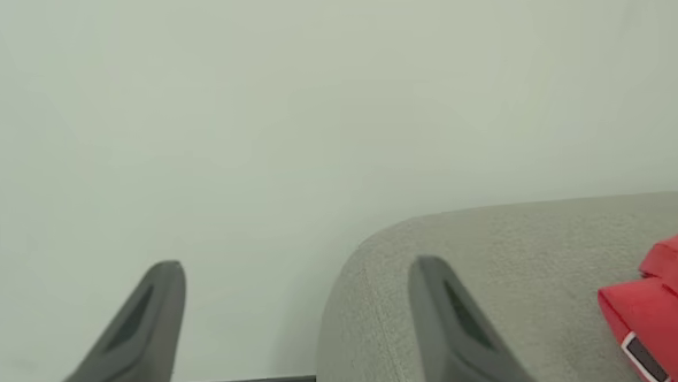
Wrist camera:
| the point at [259, 181] depth (from camera) | 57.4 centimetres. |
| the point at [318, 46] depth (from camera) | 52.3 centimetres. |
| the point at [394, 120] depth (from camera) | 56.5 centimetres. |
| the point at [637, 227] depth (from camera) | 42.8 centimetres. |
| the point at [72, 223] depth (from camera) | 56.6 centimetres. |
| the point at [316, 180] depth (from camera) | 58.3 centimetres. |
| the point at [85, 9] range from camera | 47.9 centimetres. |
